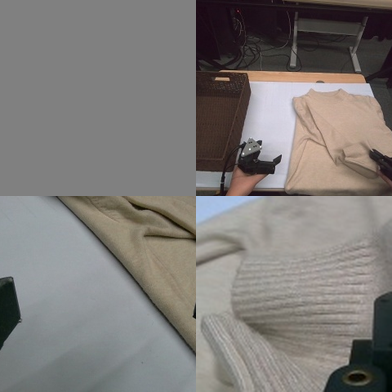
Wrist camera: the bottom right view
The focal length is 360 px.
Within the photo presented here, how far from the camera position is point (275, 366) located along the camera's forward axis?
0.17m

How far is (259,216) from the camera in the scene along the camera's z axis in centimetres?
34.2

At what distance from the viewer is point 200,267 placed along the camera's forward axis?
0.30 metres

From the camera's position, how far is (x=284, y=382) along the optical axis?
0.16m

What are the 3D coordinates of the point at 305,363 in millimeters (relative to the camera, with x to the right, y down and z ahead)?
(6, 32, 171)

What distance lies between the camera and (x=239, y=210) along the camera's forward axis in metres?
0.36

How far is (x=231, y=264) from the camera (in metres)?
0.30

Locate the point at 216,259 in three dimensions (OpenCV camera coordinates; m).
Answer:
(-0.058, -0.027, 0.311)

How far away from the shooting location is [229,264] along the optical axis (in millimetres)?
301

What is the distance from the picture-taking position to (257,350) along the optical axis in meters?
0.18

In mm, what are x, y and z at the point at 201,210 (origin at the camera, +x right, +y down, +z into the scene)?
(-90, -86, 408)

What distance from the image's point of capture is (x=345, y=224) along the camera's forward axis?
0.979 feet

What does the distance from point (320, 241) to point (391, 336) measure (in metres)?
0.21
